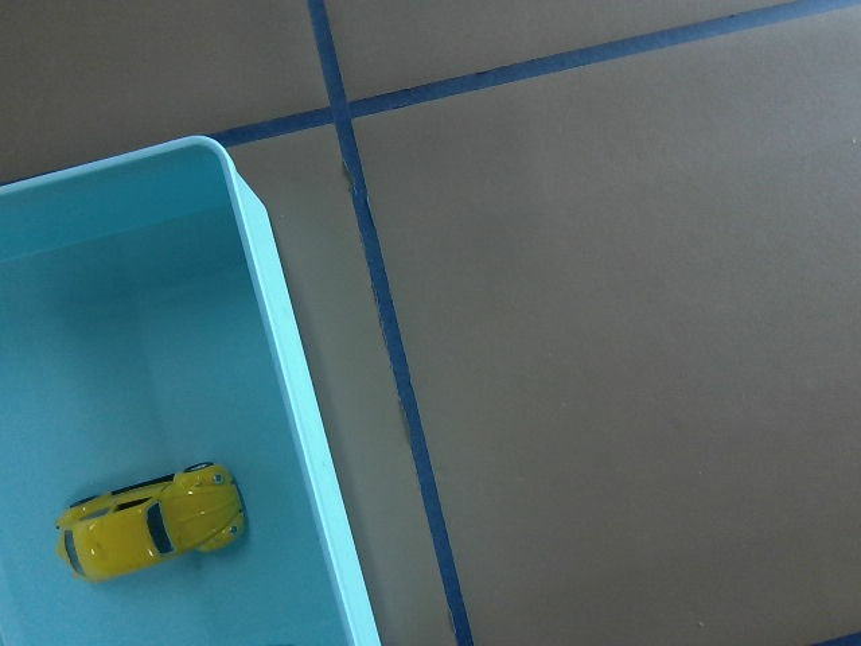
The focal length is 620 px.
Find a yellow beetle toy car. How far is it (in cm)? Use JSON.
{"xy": [132, 528], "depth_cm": 34.6}
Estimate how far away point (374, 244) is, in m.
0.39
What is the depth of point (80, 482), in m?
0.38
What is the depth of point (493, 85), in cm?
38.4
